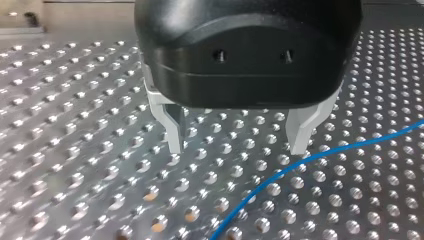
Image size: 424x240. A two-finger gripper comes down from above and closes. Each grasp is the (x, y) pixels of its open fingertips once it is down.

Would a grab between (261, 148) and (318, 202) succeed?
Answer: Yes

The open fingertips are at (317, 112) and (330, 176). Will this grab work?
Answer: No

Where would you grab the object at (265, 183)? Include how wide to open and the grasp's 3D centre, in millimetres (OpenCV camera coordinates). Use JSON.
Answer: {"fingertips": [[278, 159], [303, 187]], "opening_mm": 26, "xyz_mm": [53, 31, 213]}

